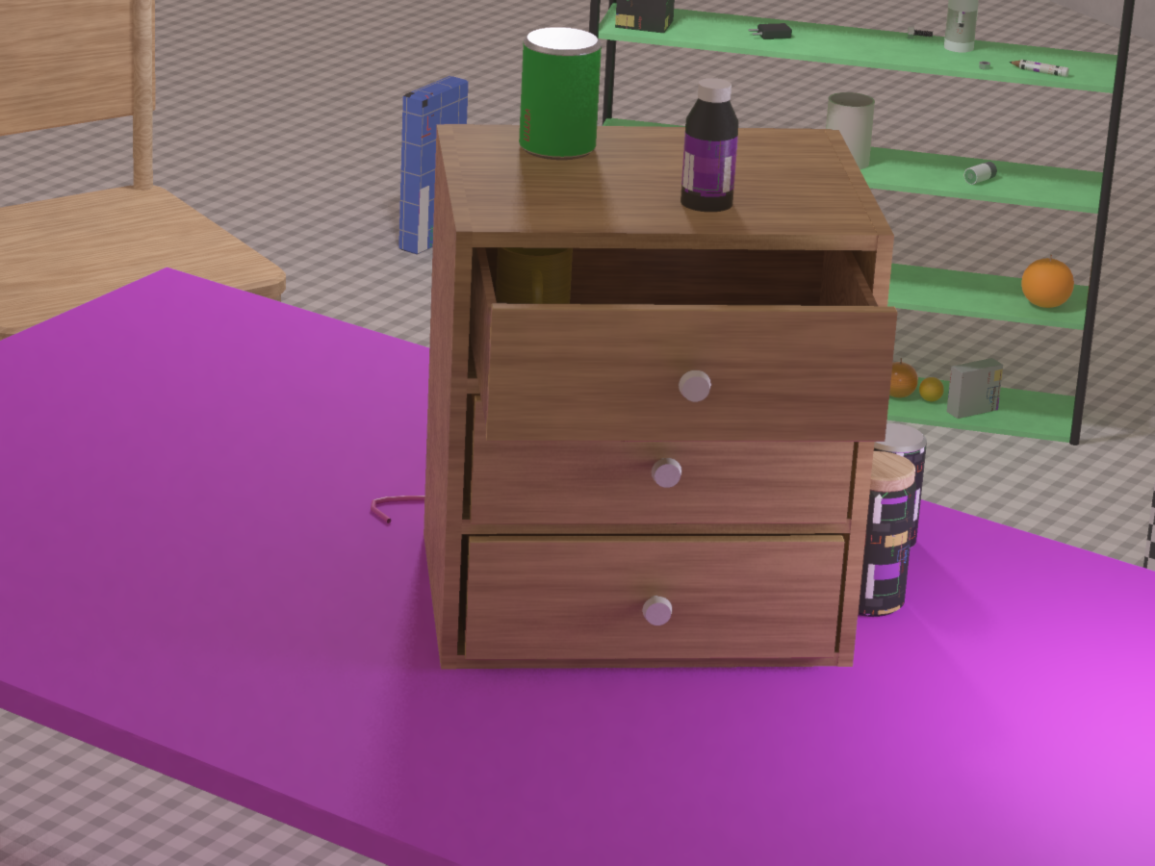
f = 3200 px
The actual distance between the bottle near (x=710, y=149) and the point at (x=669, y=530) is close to 0.36 m.
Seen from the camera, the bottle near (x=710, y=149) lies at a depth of 2.91 m.
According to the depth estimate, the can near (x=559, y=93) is 3.01 m from the camera.
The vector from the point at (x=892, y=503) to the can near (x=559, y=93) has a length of 0.52 m.
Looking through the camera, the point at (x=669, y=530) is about 3.01 m away.
